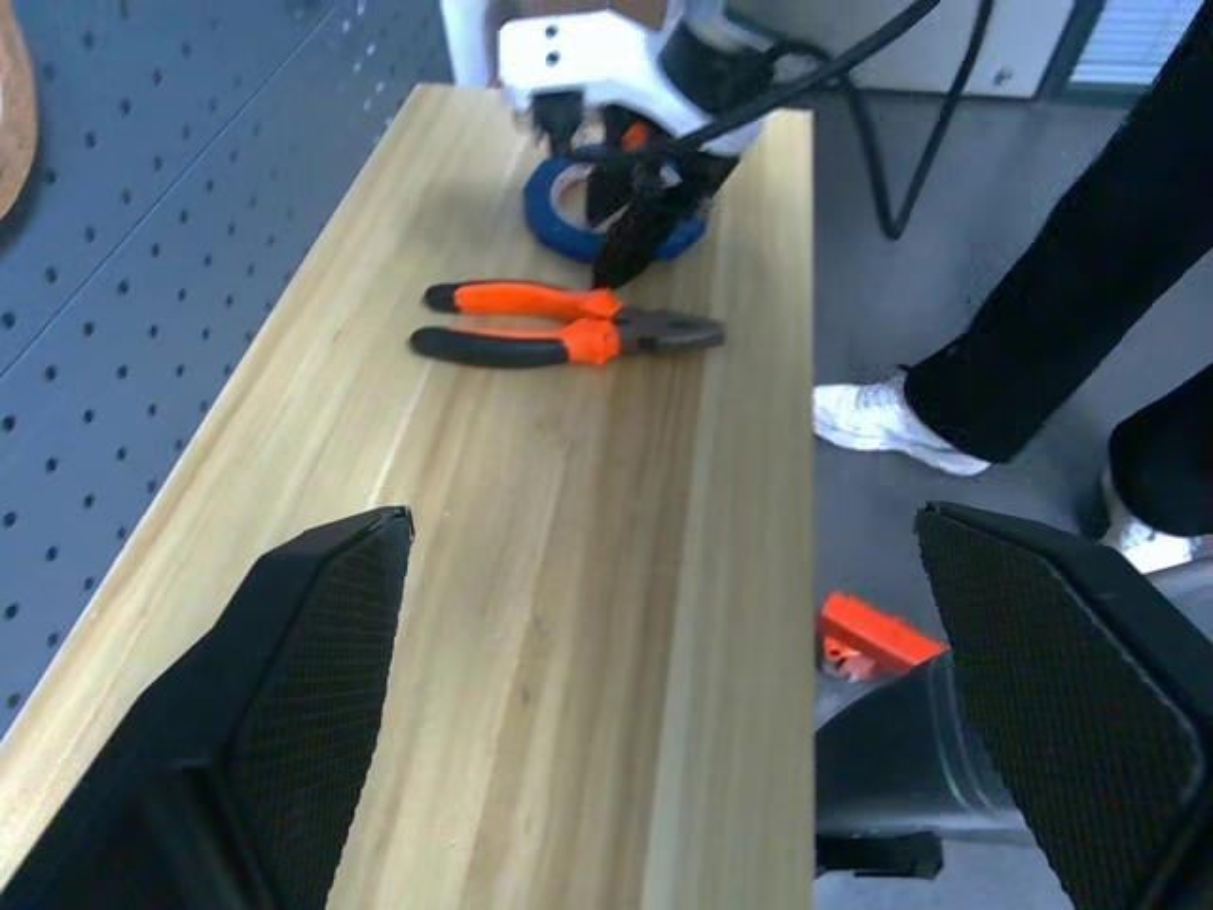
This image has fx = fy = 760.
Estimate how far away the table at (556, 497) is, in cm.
33.0
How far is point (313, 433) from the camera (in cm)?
34.5
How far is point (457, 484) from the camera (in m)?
0.330
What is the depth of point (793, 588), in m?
0.299
